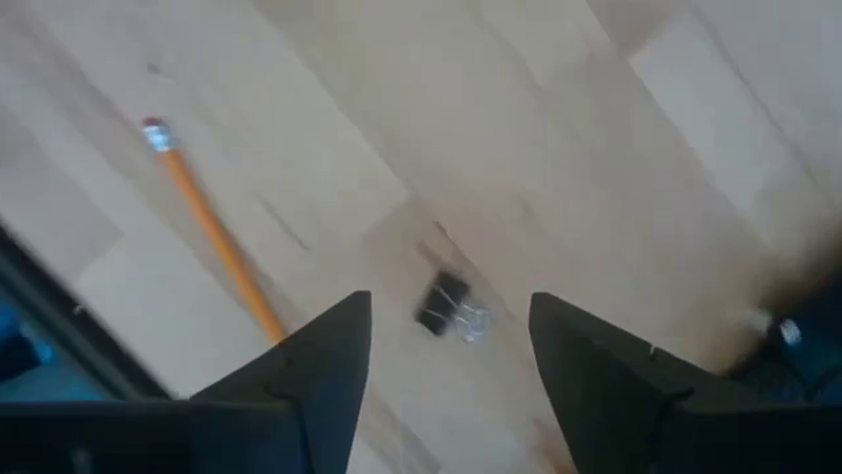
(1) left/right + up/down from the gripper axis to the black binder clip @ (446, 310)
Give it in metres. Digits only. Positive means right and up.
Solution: (0.006, -0.072)
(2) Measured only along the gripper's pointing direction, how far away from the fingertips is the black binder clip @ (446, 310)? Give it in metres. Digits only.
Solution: 0.122
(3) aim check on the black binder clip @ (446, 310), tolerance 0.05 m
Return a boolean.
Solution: False
